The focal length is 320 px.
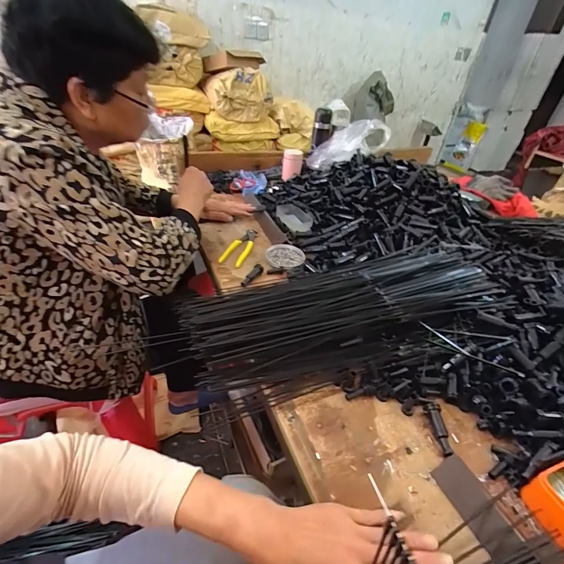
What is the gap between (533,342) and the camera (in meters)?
0.522

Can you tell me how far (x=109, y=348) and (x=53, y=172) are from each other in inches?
14.51

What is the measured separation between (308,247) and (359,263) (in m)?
0.137

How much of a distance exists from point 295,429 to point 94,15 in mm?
701

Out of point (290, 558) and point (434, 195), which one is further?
point (434, 195)

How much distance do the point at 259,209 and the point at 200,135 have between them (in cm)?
147.6

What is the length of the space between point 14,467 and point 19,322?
1.398ft

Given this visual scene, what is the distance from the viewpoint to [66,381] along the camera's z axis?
26.12 inches

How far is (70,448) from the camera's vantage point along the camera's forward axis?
338 millimetres

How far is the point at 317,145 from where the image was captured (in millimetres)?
1137

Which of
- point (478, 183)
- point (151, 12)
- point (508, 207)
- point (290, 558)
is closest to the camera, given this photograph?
point (290, 558)

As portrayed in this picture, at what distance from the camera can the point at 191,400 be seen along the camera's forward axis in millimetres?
1034

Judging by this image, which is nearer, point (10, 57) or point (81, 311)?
point (10, 57)

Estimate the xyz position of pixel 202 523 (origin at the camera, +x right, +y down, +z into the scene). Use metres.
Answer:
(-0.076, 0.233, 0.305)

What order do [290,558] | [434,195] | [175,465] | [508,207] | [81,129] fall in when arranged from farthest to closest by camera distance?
[508,207], [434,195], [81,129], [175,465], [290,558]

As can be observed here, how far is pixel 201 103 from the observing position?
1981 mm

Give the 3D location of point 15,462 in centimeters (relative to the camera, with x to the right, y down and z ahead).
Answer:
(-23.6, 16.0, 28.4)

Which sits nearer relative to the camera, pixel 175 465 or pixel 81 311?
pixel 175 465

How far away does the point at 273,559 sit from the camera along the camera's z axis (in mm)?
292

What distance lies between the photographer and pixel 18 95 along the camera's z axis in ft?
1.661

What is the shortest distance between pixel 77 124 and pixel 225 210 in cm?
36.9

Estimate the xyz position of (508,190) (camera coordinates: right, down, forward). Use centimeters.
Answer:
(77.6, -31.2, 107.7)

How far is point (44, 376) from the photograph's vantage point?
64.9cm
